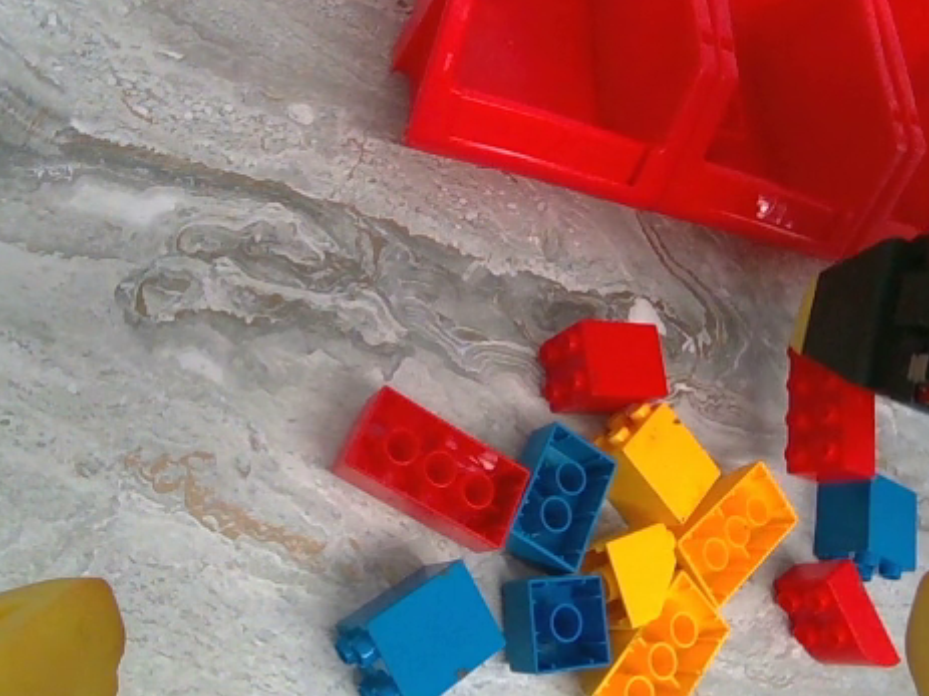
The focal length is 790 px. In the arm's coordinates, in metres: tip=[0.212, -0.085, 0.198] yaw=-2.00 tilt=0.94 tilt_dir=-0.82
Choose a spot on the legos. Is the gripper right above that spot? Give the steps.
Legos: at (643, 574)
Where the gripper would land: (234, 638)
Offset right in the picture ≈ 0.139 m
Offset up in the picture ≈ 0.022 m
Picture right, in the arm's axes = (cos(yaw), sin(yaw)) = (cos(-2.00), sin(-2.00)) = (-0.416, -0.909)
Picture up, in the arm's axes = (-sin(yaw), cos(yaw)) = (0.909, -0.416)
Move = offset right × picture right + offset up × picture up = 0.139 × (-0.416, -0.909) + 0.022 × (0.909, -0.416) = (-0.038, -0.136) m
Goal = tip + move = (0.212, -0.085) + (-0.038, -0.136) = (0.174, -0.221) m
Distance to move = √((-0.038)² + (-0.136)²) = 0.141 m
Lined up (within 0.02 m)? 0.141 ≥ 0.02, so no
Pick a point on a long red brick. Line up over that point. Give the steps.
Long red brick: at (432, 468)
Where the gripper would land: (234, 638)
Offset right in the picture ≈ 0.059 m
Offset up in the picture ≈ 0.057 m
Picture right, in the arm's axes = (cos(yaw), sin(yaw)) = (cos(-2.00), sin(-2.00)) = (-0.416, -0.909)
Picture up, in the arm's axes = (-sin(yaw), cos(yaw)) = (0.909, -0.416)
Move = offset right × picture right + offset up × picture up = 0.059 × (-0.416, -0.909) + 0.057 × (0.909, -0.416) = (0.027, -0.077) m
Goal = tip + move = (0.212, -0.085) + (0.027, -0.077) = (0.239, -0.162) m
Distance to move = √(0.027² + (-0.077)²) = 0.082 m
Lined up to begin with (within 0.02 m)? 0.082 ≥ 0.02, so no
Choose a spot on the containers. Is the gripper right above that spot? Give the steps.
Containers: at (651, 173)
Where the gripper would land: (234, 638)
Offset right in the picture ≈ 0.148 m
Offset up in the picture ≈ 0.192 m
Picture right, in the arm's axes = (cos(yaw), sin(yaw)) = (cos(-2.00), sin(-2.00)) = (-0.416, -0.909)
Picture up, in the arm's axes = (-sin(yaw), cos(yaw)) = (0.909, -0.416)
Move = offset right × picture right + offset up × picture up = 0.148 × (-0.416, -0.909) + 0.192 × (0.909, -0.416) = (0.113, -0.214) m
Goal = tip + move = (0.212, -0.085) + (0.113, -0.214) = (0.325, -0.299) m
Distance to move = √(0.113² + (-0.214)²) = 0.242 m
Lined up (within 0.02 m)? 0.242 ≥ 0.02, so no
